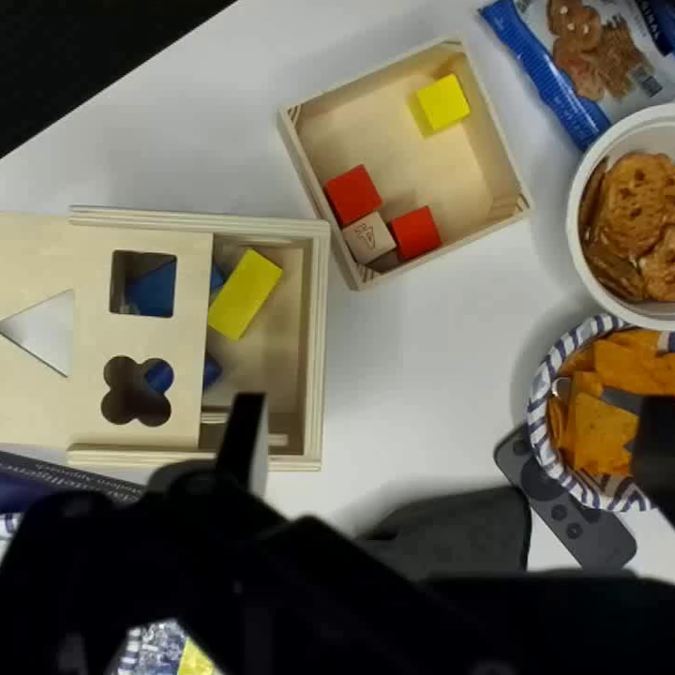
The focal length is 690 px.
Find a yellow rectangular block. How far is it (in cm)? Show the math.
Location: (245, 292)
Endpoints: (217, 333), (267, 258)
Size in the image = sqrt((267 - 217)**2 + (333 - 258)**2) = 90 px
Real size ~ 6.2 cm
Distance = focal length * real size / size in the image = 690 * 6.2 / 90 = 47.5 cm
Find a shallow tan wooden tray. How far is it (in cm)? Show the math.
Location: (443, 179)
Endpoints: (313, 204), (497, 120)
Size in the image = sqrt((497 - 313)**2 + (204 - 120)**2) = 202 px
Real size ~ 14.4 cm
Distance = focal length * real size / size in the image = 690 * 14.4 / 202 = 49.2 cm
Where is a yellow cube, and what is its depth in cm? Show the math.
Location: (443, 101)
Endpoints: (413, 117), (465, 93)
Size in the image = sqrt((465 - 413)**2 + (117 - 93)**2) = 57 px
Real size ~ 4.0 cm
Distance = focal length * real size / size in the image = 690 * 4.0 / 57 = 48.4 cm
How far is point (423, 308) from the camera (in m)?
0.527
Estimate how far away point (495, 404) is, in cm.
53.5
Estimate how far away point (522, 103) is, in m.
0.520
